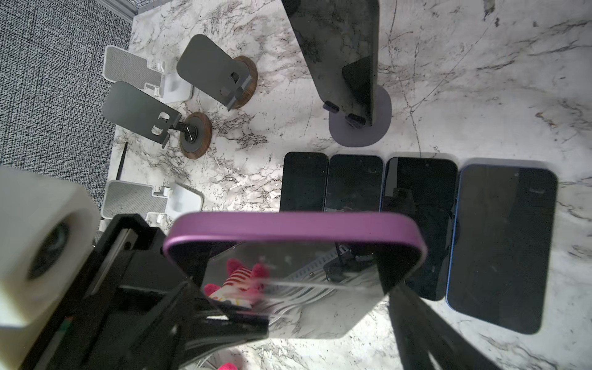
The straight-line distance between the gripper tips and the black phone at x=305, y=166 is 0.22 m.
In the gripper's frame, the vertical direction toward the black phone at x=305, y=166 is down.
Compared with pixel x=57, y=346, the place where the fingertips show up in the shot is higher.
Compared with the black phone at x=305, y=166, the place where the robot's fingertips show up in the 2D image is lower.
